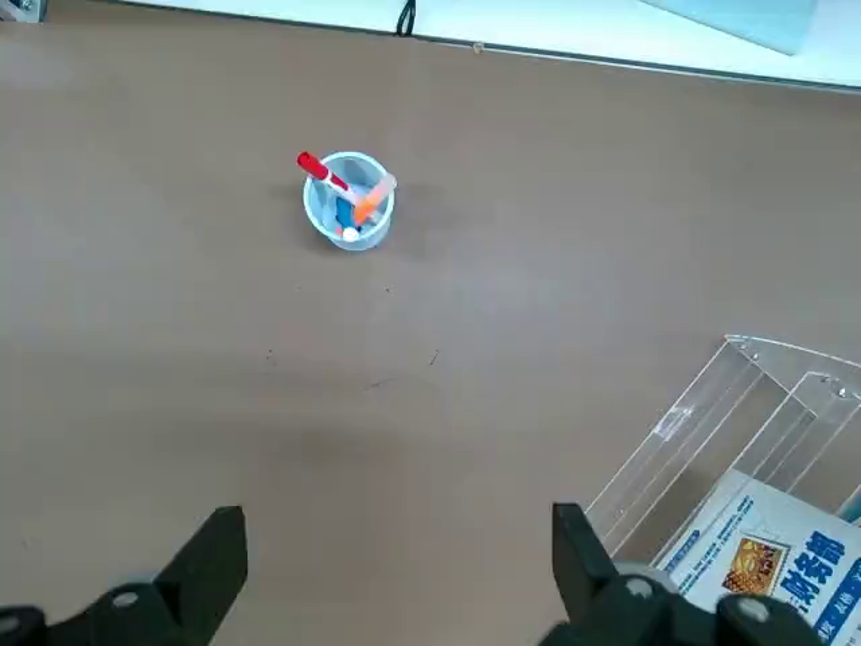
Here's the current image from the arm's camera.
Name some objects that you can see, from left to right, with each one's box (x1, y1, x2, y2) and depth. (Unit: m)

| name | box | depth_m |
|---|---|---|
| red marker | [297, 151, 361, 206] | 0.496 |
| light blue cup | [303, 152, 394, 252] | 0.555 |
| orange marker | [354, 174, 397, 226] | 0.517 |
| clear acrylic organizer | [587, 335, 861, 565] | 0.639 |
| white blue snack box | [657, 470, 861, 646] | 0.488 |

